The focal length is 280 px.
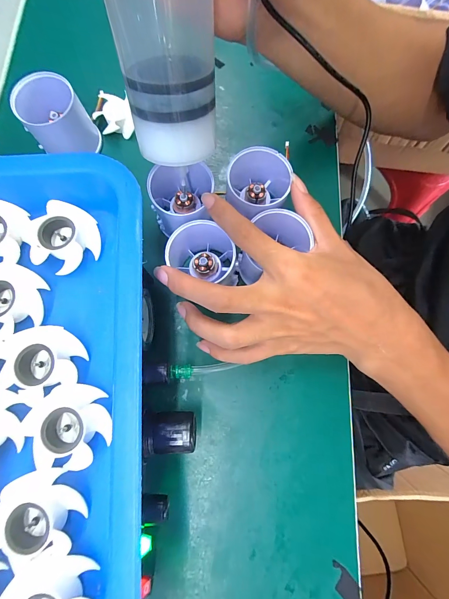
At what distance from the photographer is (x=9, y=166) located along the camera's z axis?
6.66 inches

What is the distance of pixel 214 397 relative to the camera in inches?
9.16

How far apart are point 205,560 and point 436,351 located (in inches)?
8.77

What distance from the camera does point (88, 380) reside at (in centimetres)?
16.6

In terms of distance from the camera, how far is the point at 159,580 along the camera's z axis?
204 millimetres

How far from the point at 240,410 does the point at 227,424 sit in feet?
0.048

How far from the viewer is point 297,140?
28.7 cm

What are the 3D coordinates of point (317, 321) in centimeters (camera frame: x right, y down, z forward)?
(6.3, 1.5, 19.2)

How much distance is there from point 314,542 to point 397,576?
90.6cm

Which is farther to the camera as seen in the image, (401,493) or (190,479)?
(401,493)

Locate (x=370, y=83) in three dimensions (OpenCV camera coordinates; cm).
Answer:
(11.6, -17.2, 22.6)

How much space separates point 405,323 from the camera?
7.58 inches

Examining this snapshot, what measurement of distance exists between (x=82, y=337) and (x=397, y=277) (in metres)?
0.369

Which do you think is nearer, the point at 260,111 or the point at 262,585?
the point at 262,585

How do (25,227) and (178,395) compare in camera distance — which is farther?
(178,395)

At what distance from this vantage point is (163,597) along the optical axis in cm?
20.2

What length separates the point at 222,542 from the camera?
20.9 centimetres

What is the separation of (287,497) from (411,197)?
73.1cm

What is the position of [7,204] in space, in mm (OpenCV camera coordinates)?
(-141, -62, 182)

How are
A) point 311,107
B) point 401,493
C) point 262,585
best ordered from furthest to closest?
point 401,493, point 311,107, point 262,585

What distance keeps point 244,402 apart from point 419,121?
1.027ft

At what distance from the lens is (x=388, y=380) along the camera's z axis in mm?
211

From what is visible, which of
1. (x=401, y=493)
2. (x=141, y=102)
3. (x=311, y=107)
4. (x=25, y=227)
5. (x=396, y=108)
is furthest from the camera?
(x=401, y=493)
